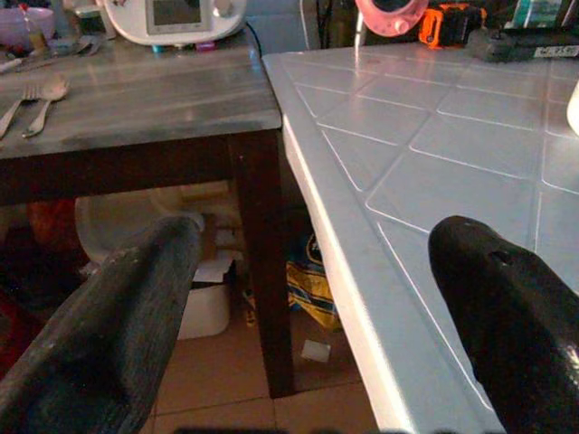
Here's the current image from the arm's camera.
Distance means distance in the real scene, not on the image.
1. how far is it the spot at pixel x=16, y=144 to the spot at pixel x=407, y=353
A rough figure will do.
414 mm.
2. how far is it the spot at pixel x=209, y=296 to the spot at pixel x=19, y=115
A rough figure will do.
540 mm.
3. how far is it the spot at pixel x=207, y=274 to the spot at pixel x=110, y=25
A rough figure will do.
593 mm.
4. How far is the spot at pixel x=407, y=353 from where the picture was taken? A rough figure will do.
153 mm.
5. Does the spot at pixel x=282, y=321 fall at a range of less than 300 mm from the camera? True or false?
False.
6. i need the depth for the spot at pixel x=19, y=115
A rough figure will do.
426 mm.
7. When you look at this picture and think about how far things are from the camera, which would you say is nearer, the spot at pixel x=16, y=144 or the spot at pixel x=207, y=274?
The spot at pixel x=16, y=144.
